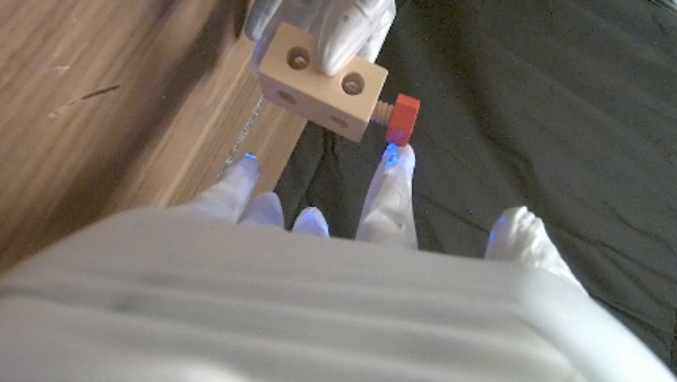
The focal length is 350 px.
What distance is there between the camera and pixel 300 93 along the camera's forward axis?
0.176 metres

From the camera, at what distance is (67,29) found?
0.140 meters

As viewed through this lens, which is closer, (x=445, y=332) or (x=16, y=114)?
(x=445, y=332)

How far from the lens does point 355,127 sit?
17.8 cm

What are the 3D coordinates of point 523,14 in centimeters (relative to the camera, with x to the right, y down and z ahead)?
(43.4, -38.2, 80.2)

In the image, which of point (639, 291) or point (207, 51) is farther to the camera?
point (639, 291)

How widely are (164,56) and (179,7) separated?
0.027 meters

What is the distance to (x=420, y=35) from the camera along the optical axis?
75.4cm

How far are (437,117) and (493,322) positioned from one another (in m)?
0.692

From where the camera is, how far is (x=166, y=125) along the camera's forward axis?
0.234 m

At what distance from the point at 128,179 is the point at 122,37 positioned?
8.5 cm

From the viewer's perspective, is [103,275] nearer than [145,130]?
Yes

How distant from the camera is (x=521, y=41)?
30.80 inches

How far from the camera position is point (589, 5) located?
2.746ft

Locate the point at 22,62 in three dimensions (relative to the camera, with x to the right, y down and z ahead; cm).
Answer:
(-11.7, -4.4, 13.0)

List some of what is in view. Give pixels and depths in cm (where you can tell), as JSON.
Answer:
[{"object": "red-headed screw", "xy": [403, 119]}, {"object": "wooden block", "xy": [319, 79], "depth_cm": 17.5}]

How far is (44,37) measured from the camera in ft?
0.439

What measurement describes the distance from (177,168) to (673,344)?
0.881 m
